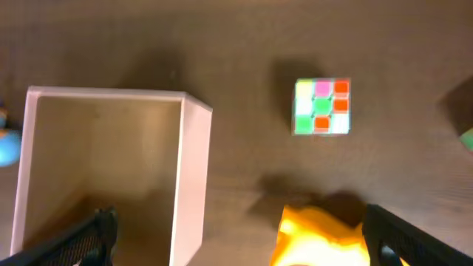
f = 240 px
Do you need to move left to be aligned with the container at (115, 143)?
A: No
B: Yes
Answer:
B
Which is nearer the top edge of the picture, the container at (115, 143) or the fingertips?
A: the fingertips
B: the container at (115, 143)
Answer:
B
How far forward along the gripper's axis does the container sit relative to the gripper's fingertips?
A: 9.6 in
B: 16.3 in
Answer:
A
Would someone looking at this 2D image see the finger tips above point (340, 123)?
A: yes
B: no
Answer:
B
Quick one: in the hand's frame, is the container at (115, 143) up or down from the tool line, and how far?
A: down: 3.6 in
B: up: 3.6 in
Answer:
A
